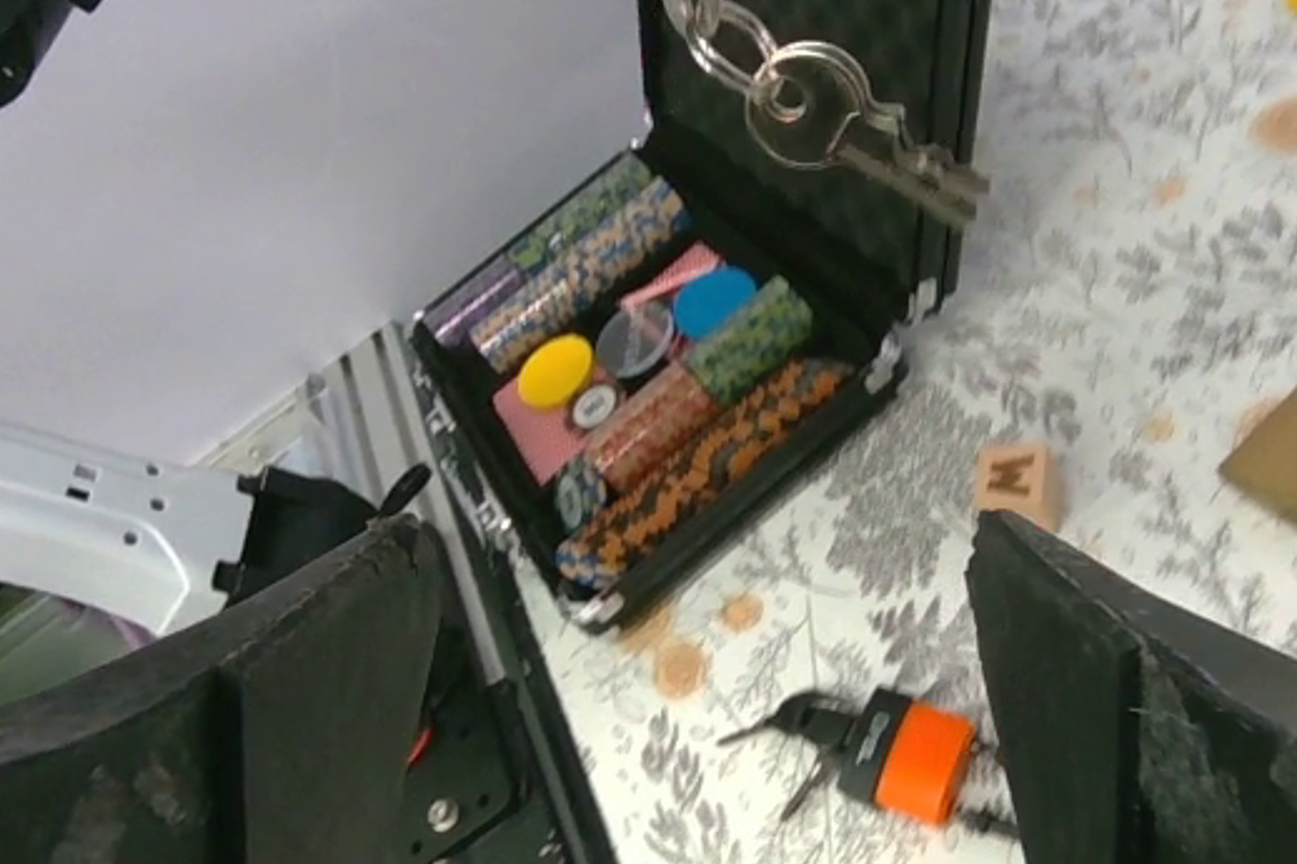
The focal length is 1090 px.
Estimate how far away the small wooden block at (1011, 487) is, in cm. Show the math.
Actual size ≈ 3.5 cm
Endpoints: (975, 487), (1060, 487)
Size in the image = 1060 - 975 = 85 px
Distance from the camera = focal length * actual size / size in the image = 1090 * 3.5 / 85 = 44.9 cm
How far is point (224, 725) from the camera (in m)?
0.09
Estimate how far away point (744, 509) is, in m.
0.52
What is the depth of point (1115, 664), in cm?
9.5
